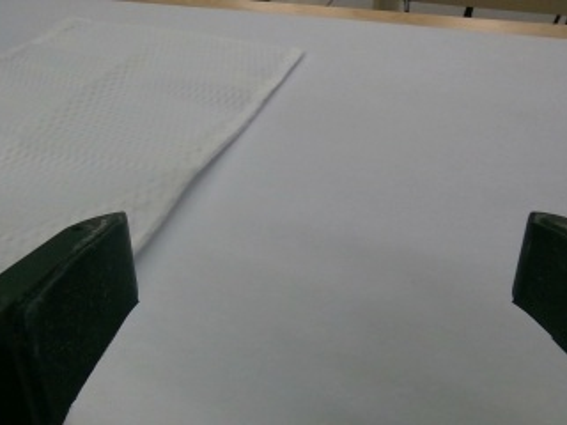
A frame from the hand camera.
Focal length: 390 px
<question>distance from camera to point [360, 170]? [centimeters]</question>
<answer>23.4</answer>
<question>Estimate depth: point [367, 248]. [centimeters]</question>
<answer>19.3</answer>
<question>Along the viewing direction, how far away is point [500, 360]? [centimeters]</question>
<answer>15.0</answer>
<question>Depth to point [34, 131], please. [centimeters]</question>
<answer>29.6</answer>
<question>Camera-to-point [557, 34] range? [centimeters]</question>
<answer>36.1</answer>
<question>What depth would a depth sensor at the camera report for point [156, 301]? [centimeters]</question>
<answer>18.3</answer>
